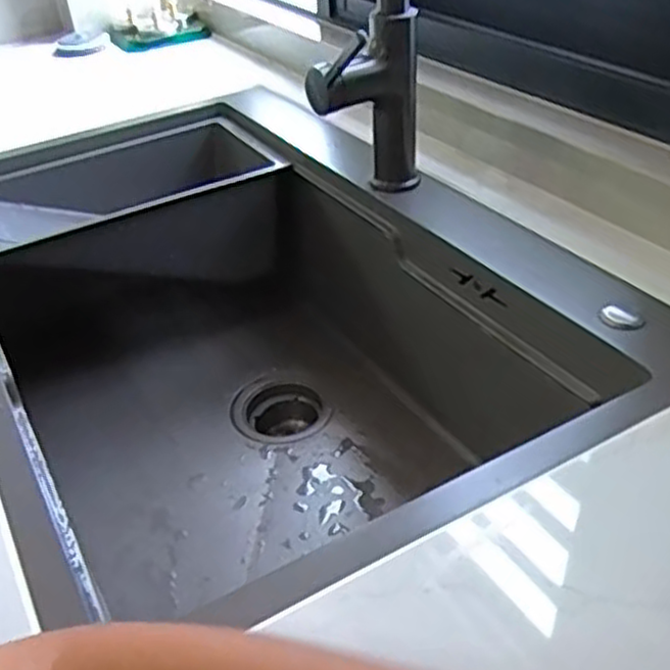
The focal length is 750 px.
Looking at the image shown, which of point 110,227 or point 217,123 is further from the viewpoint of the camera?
point 217,123

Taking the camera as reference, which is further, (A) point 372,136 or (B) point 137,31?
(B) point 137,31

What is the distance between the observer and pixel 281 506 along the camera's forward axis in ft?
2.382

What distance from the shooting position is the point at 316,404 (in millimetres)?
889

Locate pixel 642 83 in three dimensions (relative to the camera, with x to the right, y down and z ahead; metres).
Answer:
(0.256, -0.210, 0.650)

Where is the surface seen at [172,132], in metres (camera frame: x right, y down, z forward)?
(-0.216, -0.267, 0.990)

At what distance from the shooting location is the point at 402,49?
0.684 m

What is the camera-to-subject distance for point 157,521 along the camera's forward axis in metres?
0.707

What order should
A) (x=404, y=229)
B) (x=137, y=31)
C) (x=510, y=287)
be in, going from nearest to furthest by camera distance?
(x=510, y=287), (x=404, y=229), (x=137, y=31)

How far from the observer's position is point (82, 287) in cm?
89.6

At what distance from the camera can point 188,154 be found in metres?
1.013

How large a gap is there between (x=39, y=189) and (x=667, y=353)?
0.736m

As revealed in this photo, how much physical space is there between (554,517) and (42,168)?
0.756m

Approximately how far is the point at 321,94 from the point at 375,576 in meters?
0.431

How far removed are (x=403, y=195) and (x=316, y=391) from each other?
0.265 meters

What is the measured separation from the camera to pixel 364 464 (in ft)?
2.515

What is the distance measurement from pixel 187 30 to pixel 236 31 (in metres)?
0.086

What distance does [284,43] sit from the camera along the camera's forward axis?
4.365 feet

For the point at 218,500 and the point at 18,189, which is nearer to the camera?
the point at 218,500

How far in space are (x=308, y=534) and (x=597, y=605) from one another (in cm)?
36.5

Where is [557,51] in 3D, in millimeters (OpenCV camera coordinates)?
(193, -247, 678)

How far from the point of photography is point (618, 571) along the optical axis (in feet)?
1.256

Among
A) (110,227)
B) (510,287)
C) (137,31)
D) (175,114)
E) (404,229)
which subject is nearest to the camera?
(510,287)
